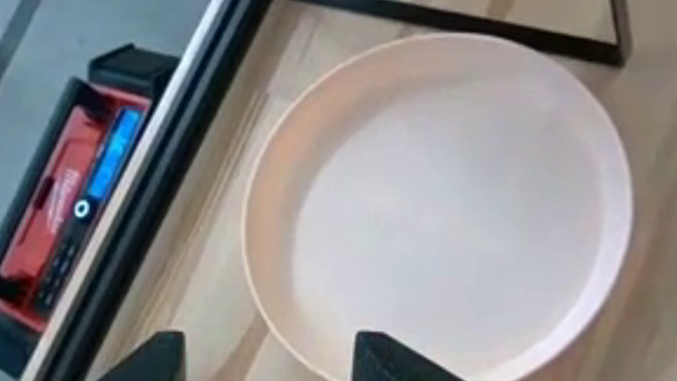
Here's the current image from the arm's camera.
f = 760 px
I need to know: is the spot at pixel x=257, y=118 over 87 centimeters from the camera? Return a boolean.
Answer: false
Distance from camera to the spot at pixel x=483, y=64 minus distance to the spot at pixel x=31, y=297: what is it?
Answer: -62.7 centimeters
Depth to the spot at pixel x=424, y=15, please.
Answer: 43.9 centimeters
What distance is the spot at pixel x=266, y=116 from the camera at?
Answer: 45.4 centimeters
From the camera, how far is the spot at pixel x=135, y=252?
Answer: 44.5 centimeters
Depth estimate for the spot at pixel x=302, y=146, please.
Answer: 42.7 centimeters
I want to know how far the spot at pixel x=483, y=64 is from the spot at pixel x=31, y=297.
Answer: 83.9 centimeters
